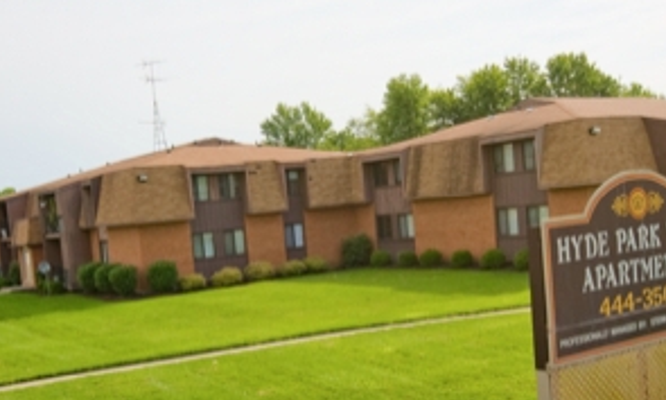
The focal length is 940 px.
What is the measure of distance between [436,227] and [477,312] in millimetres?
17250

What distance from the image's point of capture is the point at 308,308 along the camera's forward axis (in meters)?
28.5

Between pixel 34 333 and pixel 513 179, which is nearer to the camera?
pixel 34 333

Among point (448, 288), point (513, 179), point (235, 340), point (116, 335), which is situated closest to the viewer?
point (235, 340)

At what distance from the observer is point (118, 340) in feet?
81.0

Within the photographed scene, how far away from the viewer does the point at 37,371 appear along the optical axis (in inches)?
785

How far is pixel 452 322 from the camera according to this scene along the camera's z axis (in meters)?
21.5

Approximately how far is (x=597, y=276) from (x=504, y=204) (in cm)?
2936

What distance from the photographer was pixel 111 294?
131ft

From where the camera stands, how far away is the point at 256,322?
26017 millimetres

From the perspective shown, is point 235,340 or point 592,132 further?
point 592,132

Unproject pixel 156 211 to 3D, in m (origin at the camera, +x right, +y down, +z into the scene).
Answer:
(-7.52, 0.50, 40.10)

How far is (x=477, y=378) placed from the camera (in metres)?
14.7

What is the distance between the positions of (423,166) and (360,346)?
22.2 m

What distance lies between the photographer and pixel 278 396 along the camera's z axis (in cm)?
1487

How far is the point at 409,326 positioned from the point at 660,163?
15.9 m

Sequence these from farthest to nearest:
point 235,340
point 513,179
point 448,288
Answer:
point 513,179, point 448,288, point 235,340

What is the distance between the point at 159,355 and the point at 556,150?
18.1 meters

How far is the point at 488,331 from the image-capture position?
755 inches

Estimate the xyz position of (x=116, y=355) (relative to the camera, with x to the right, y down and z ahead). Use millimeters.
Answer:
(-4992, 3585, 21329)

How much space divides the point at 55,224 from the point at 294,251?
12.2 metres

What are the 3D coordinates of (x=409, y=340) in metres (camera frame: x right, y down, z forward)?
(1.57, 2.87, 19.11)
